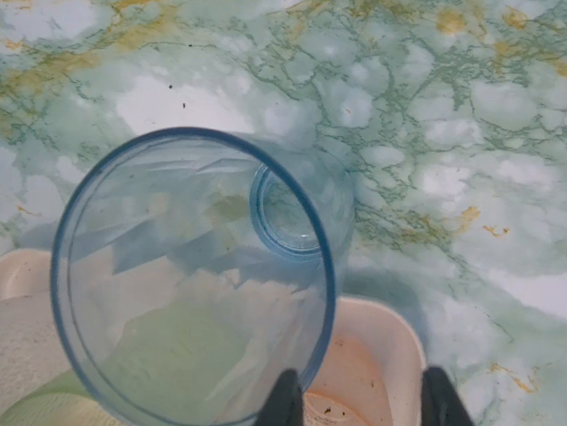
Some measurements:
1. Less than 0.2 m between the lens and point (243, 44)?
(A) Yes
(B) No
B
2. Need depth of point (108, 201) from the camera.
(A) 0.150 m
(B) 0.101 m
A
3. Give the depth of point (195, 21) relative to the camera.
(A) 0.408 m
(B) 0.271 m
B
